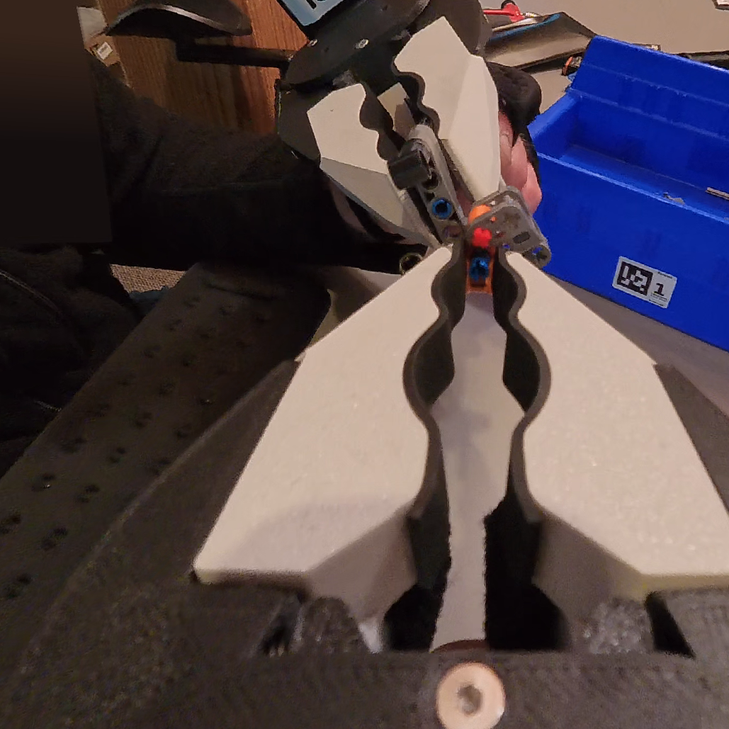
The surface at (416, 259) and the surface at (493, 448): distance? Approximately 0.118 m
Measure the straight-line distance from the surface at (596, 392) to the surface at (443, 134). Approximately 0.106 m
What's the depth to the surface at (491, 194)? Approximately 0.152 m
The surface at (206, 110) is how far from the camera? Approximately 0.674 m
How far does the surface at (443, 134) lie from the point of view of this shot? Approximately 0.161 m
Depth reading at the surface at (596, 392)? Approximately 0.084 m
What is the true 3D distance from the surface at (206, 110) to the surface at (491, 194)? Approximately 0.615 m
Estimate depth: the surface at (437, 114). Approximately 0.169 m
